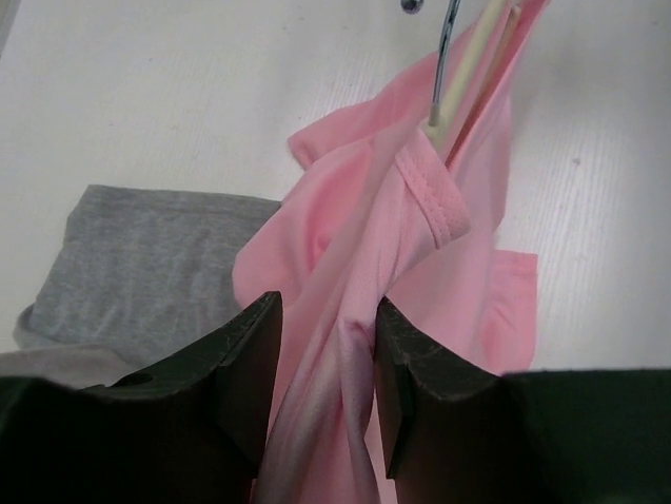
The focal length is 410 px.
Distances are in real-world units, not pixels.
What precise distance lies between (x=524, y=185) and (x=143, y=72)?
1.251ft

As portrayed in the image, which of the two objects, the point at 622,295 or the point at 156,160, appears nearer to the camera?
the point at 622,295

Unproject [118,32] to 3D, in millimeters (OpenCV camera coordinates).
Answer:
(-221, -224, 421)

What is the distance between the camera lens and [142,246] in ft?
1.263

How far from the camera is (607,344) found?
33.8 cm

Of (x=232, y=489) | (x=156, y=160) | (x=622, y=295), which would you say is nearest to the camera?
(x=232, y=489)

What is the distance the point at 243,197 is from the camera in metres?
0.382

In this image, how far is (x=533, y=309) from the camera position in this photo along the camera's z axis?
344 millimetres

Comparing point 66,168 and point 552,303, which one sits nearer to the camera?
point 552,303

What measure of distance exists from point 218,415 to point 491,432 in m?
0.055

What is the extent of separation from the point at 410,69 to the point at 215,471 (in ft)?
1.242

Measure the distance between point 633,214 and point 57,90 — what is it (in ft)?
1.837

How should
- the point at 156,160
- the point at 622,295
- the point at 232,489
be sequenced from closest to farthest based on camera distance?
1. the point at 232,489
2. the point at 622,295
3. the point at 156,160

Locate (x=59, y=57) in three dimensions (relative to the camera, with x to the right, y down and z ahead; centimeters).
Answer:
(-28.3, -19.9, 42.4)

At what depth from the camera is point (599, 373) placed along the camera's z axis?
3.3 centimetres

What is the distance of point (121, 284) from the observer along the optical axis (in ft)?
1.247

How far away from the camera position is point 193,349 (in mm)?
94

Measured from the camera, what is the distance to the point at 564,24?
14.91 inches

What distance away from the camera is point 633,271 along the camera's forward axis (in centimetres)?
34.4

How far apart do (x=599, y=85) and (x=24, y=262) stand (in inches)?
22.17

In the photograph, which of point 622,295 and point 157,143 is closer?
point 622,295

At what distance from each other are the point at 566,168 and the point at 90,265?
440 mm

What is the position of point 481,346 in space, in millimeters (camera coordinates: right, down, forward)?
(119, 76, 331)
